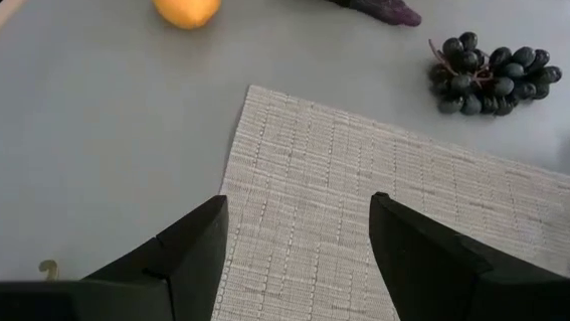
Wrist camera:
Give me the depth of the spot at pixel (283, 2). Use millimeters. 321mm.
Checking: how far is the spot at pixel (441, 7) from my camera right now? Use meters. 0.387m.
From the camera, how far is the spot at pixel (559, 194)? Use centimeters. 29.9cm.
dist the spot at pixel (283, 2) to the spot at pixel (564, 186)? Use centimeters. 31.4cm.
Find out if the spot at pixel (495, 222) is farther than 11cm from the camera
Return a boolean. True
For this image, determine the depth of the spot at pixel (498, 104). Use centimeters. 31.2cm.
